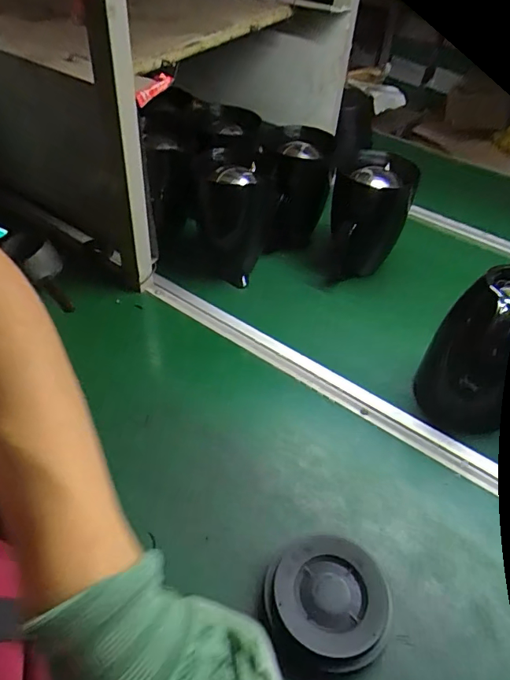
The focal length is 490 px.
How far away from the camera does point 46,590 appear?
0.193m

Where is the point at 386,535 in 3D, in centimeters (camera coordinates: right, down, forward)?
(14.3, 21.3, 53.4)

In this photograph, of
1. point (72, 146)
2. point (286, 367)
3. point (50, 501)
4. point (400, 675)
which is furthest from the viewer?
point (72, 146)

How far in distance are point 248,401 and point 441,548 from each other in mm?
286

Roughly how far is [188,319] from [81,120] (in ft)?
1.122

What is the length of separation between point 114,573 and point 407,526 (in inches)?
16.53

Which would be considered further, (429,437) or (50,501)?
(429,437)

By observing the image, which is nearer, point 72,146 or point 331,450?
point 331,450

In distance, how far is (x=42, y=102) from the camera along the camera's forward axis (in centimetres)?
78.7

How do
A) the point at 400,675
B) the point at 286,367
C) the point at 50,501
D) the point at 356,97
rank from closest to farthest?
the point at 50,501
the point at 400,675
the point at 286,367
the point at 356,97

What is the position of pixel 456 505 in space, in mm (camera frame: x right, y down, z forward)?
(233, 192, 570)

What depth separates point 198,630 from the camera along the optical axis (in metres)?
0.215

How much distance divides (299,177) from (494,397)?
1.503 ft

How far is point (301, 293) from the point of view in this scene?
866 millimetres

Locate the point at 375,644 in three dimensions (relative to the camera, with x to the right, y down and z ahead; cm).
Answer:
(10.8, 27.3, 44.0)

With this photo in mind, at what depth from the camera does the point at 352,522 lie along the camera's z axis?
541 millimetres

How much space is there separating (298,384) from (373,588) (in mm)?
287

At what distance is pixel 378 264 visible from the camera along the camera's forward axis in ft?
2.862

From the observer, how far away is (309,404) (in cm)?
66.8

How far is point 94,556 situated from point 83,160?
2.421 ft

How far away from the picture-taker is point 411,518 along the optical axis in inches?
21.69

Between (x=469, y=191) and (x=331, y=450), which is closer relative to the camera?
(x=331, y=450)

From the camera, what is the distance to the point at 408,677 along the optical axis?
1.455ft
